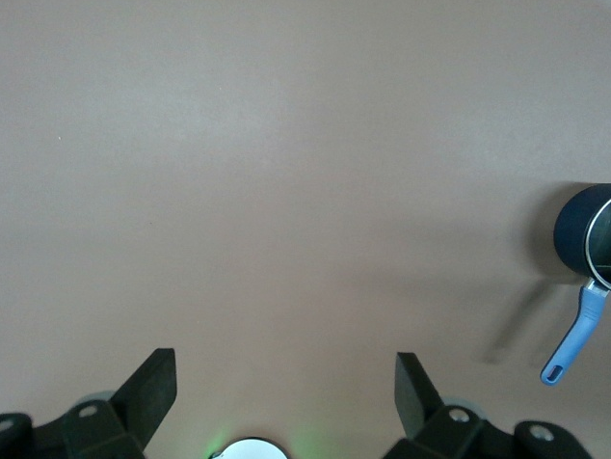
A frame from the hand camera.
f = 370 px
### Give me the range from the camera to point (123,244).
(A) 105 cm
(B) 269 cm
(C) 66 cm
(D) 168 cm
C

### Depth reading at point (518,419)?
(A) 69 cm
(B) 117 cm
A

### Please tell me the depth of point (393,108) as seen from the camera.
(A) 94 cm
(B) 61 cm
B

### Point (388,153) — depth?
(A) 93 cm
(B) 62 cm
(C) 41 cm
B

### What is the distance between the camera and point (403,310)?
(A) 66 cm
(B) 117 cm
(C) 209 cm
A

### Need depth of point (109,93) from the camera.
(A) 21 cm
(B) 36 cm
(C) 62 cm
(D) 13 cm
C

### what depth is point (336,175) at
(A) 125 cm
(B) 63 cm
B

